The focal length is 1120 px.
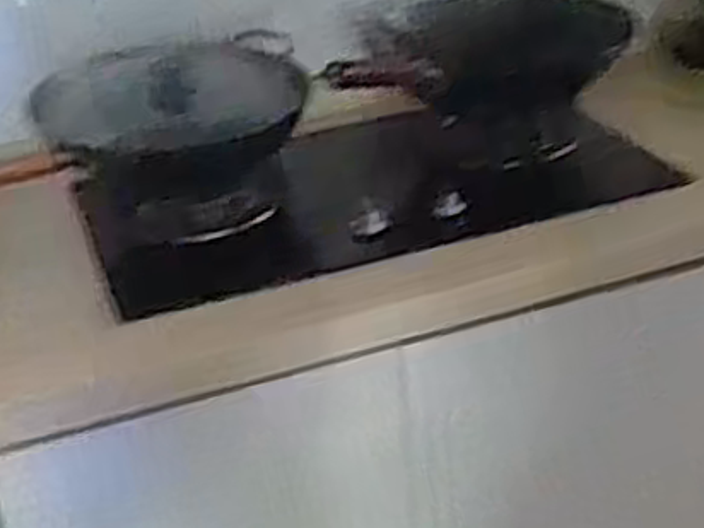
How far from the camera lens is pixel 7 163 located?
1.301m

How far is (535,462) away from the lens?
145.3 centimetres

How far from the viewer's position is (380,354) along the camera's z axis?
121.8 centimetres

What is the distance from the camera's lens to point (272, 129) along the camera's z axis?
54.86 inches

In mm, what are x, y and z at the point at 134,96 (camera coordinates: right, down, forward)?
(-263, -202, 1374)

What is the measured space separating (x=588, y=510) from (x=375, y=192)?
0.519 meters

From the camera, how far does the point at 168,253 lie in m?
1.371

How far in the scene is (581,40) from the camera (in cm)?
143.5

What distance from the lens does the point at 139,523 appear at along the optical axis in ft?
4.110

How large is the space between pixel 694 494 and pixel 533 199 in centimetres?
46.3

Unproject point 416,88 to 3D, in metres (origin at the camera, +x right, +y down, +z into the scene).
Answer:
(0.081, -0.222, 1.419)

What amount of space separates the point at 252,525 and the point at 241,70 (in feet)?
1.838

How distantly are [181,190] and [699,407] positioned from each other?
2.361ft

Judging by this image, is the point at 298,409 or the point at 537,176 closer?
the point at 298,409

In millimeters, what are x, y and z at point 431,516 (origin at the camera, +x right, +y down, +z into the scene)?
(96, 306, 1341)

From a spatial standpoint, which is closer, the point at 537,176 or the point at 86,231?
the point at 86,231

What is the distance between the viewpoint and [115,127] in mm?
1357

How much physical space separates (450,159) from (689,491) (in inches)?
22.08

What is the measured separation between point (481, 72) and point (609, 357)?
396mm

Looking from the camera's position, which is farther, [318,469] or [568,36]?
[568,36]

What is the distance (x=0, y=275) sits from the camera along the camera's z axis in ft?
4.079
